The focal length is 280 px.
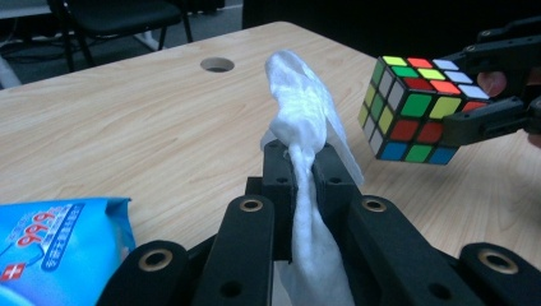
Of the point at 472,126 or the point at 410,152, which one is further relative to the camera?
the point at 410,152

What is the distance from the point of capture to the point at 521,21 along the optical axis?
0.671ft

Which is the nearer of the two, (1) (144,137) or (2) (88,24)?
(1) (144,137)

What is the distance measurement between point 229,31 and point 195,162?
1949 millimetres

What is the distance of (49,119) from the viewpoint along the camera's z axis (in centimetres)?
28.4

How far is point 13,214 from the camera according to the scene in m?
0.134

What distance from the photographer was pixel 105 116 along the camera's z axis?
11.71 inches

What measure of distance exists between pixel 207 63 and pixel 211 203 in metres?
0.270

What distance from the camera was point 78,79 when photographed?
34.2cm

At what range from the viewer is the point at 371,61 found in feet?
1.589

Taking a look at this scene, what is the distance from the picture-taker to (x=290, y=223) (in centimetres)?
8.2

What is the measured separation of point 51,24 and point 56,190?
188.8cm

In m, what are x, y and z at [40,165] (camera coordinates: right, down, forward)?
(-0.201, 0.010, 0.240)

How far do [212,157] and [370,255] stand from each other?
0.737ft

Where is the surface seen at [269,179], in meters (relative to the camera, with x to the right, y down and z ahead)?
(0.000, 0.008, 0.082)

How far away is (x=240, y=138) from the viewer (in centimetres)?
29.6

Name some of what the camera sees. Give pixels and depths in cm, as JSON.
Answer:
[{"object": "white tissue", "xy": [306, 128], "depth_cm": 9.8}]

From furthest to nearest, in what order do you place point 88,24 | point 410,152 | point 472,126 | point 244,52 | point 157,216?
point 88,24 > point 244,52 > point 157,216 > point 410,152 > point 472,126
